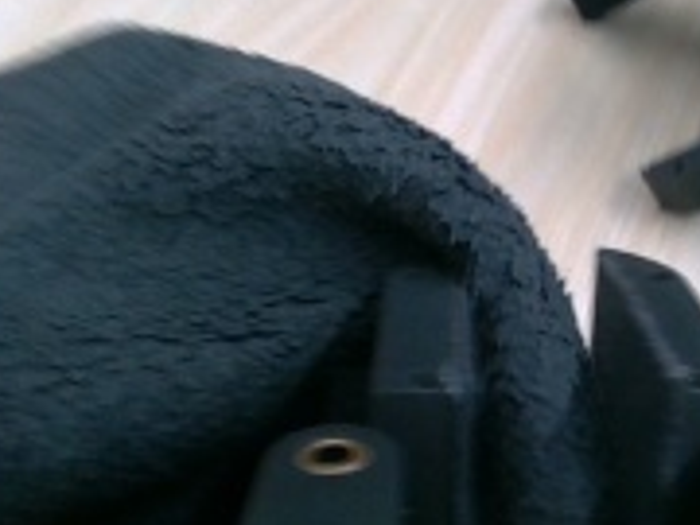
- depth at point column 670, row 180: 24.0 centimetres.
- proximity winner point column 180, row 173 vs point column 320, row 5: Point column 180, row 173.
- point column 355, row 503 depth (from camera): 6.3 centimetres.
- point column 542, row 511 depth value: 8.3 centimetres.
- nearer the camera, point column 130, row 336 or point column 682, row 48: Point column 130, row 336.
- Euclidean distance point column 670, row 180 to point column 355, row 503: 20.5 centimetres.
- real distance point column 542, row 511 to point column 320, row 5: 24.2 centimetres.
